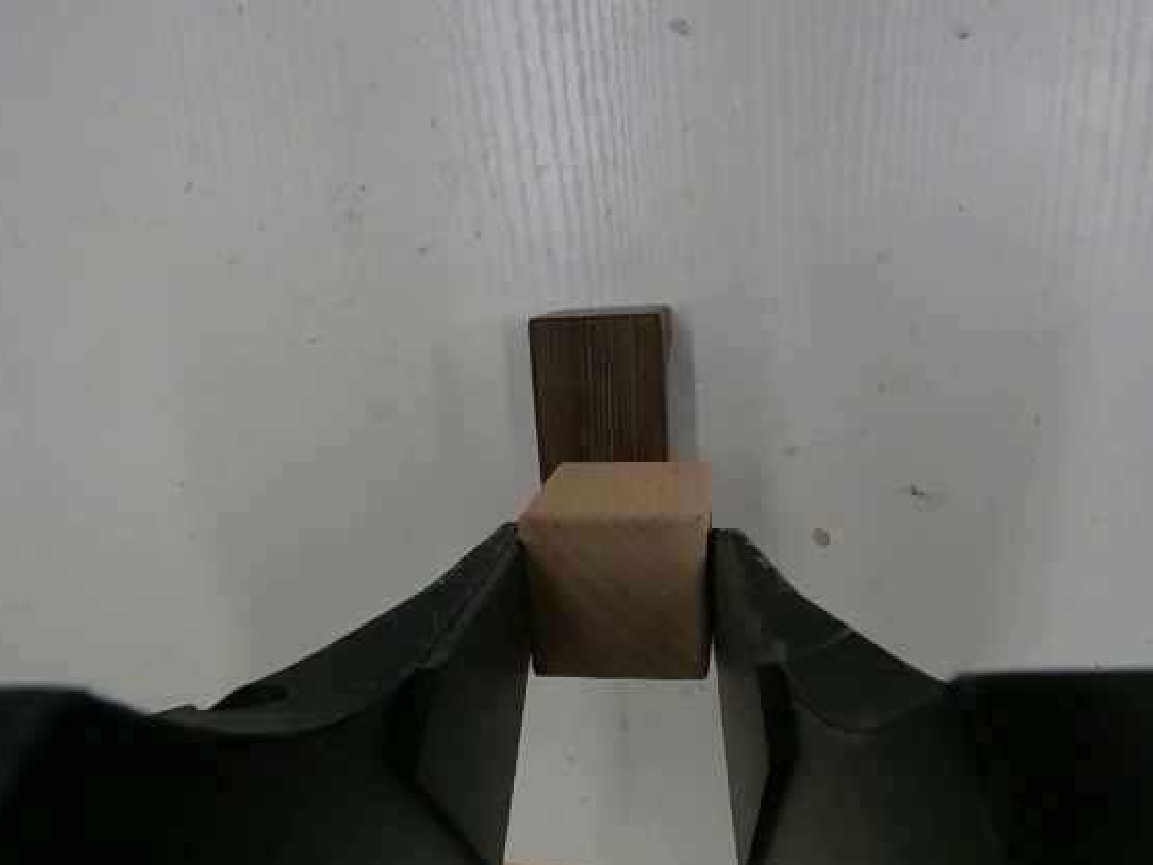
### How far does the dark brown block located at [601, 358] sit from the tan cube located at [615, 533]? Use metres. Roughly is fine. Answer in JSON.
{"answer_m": 0.06}

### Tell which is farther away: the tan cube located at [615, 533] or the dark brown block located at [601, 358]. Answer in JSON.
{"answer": "dark brown block"}

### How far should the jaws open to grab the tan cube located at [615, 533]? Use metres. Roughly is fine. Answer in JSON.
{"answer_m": 0.03}

